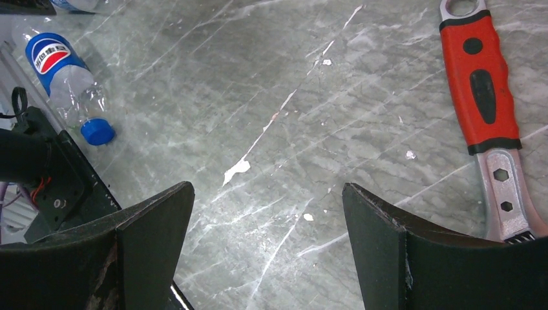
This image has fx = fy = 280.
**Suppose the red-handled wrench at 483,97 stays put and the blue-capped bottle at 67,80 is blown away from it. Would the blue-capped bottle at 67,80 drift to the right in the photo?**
No

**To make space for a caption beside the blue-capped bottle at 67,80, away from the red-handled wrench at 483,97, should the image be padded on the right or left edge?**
Left

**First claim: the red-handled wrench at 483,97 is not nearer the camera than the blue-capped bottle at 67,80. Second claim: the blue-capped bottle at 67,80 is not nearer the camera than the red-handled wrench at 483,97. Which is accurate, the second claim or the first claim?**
The second claim

